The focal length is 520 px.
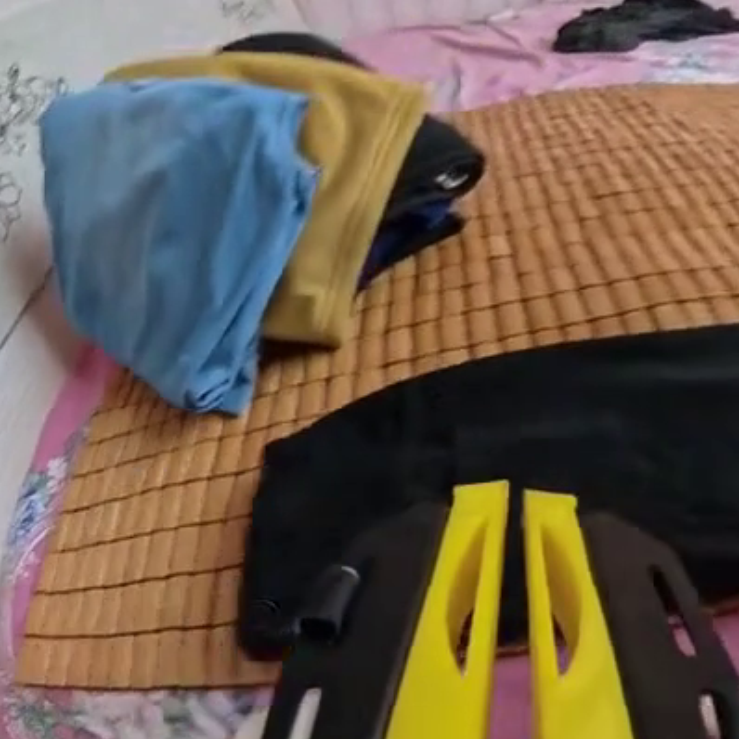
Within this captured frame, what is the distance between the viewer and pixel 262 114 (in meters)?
0.470

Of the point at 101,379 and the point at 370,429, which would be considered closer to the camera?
the point at 370,429

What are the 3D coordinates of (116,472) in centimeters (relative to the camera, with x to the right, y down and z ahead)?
(-28.4, 9.8, 55.5)

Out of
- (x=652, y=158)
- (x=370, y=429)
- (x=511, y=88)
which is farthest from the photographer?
(x=511, y=88)

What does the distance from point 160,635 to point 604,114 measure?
0.949 meters

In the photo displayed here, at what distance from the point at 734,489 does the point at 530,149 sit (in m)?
0.632

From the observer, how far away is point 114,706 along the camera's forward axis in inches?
14.83

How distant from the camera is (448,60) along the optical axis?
4.394 ft

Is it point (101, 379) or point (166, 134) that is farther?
point (101, 379)

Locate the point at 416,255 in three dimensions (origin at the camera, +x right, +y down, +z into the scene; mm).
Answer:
(52, -136, 626)

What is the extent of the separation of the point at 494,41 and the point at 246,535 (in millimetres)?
1520

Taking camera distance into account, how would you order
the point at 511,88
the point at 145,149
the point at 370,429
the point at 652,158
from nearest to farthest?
the point at 370,429, the point at 145,149, the point at 652,158, the point at 511,88

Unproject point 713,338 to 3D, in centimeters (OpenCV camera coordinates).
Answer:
(27.7, -3.7, 37.0)

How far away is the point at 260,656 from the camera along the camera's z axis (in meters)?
0.344

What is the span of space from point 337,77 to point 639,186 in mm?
383

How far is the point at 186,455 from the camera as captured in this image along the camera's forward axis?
522 mm

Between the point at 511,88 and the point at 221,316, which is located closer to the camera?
the point at 221,316

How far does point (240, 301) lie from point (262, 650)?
296 millimetres

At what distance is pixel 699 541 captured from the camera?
0.269 metres

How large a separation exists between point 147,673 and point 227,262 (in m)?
0.353

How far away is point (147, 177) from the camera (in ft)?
1.659

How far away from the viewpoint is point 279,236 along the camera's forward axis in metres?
0.482

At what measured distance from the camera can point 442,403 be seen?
1.395 ft
